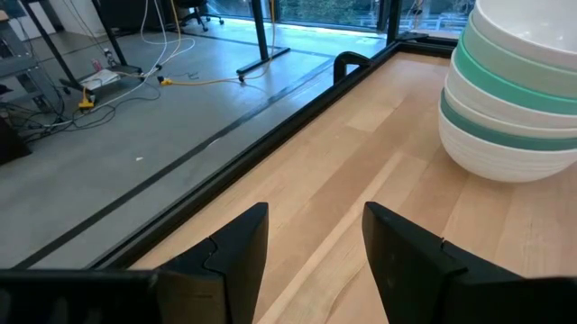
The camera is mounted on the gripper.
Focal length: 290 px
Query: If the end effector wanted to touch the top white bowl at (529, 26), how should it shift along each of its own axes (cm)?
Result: 23.1 cm right, 8.7 cm up, 22.7 cm forward
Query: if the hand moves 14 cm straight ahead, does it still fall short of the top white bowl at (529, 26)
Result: yes
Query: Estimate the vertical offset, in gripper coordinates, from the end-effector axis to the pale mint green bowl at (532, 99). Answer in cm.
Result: 2.3 cm up
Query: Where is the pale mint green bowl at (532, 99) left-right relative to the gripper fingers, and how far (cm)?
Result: 19.7 cm right
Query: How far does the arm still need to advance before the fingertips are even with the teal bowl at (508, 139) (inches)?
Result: 7.0 in
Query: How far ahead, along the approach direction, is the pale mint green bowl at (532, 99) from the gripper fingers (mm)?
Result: 157 mm
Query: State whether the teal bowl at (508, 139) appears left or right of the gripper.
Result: right
